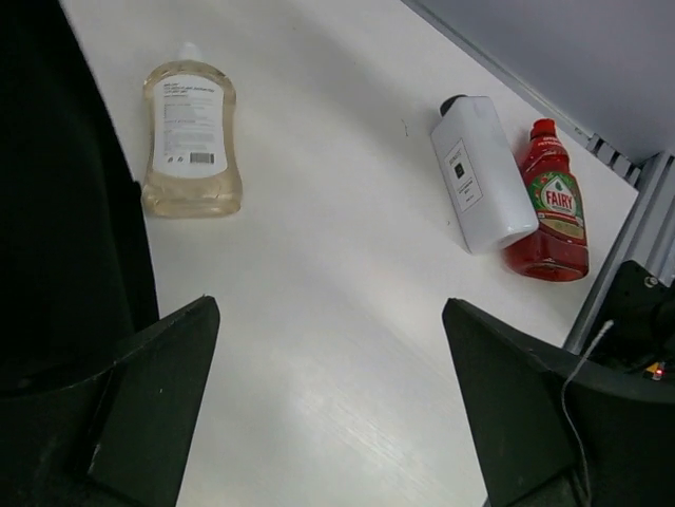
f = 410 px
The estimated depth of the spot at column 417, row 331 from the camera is 0.427 metres.
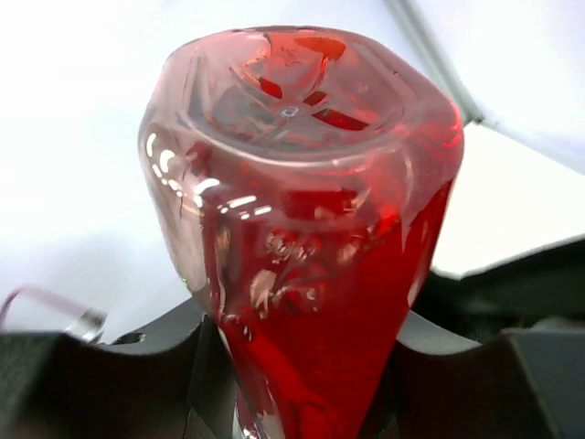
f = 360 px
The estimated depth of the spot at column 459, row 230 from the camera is 0.594 metres.
